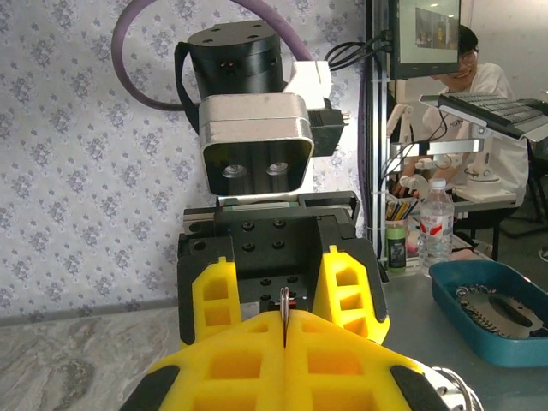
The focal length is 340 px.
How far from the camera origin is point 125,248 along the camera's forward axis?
0.784 m

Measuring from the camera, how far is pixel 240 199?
7.49 inches

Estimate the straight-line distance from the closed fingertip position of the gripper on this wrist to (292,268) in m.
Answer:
0.098

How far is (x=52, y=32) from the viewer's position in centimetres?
64.6

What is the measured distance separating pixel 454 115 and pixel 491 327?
0.372 meters

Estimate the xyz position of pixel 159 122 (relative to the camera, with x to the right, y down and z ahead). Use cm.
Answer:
(-25.2, -17.7, 71.3)

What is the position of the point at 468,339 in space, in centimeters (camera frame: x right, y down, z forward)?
(31.4, 22.0, 54.8)

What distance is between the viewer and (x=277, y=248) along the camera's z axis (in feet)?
0.594

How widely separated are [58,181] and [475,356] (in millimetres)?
875

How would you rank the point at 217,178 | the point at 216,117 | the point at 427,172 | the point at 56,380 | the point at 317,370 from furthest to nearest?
1. the point at 427,172
2. the point at 56,380
3. the point at 217,178
4. the point at 216,117
5. the point at 317,370

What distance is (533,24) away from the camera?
2212mm

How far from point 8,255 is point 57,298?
14.5 centimetres

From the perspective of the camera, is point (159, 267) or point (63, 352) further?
point (159, 267)

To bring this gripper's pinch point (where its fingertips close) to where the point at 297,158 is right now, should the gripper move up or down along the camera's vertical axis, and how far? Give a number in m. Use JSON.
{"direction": "up", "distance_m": 0.055}

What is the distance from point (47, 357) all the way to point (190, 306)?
0.664 meters

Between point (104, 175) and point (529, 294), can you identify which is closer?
point (529, 294)

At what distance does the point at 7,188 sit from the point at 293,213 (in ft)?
2.656

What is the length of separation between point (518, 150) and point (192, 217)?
1.317 meters

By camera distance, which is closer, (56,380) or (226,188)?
(226,188)

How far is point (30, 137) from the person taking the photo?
0.696 meters

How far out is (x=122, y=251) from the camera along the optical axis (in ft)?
2.577

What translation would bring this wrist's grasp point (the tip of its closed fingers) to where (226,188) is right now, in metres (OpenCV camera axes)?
(-0.025, -0.043, 0.062)

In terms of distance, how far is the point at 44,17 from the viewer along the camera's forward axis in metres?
0.638

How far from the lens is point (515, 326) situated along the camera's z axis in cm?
57.1

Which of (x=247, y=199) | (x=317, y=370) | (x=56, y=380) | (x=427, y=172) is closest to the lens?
(x=317, y=370)

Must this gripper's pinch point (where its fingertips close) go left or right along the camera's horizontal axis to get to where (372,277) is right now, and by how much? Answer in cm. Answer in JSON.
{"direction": "right", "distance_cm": 4.2}

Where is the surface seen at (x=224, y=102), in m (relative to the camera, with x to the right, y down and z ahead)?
(-0.021, -0.040, 0.129)
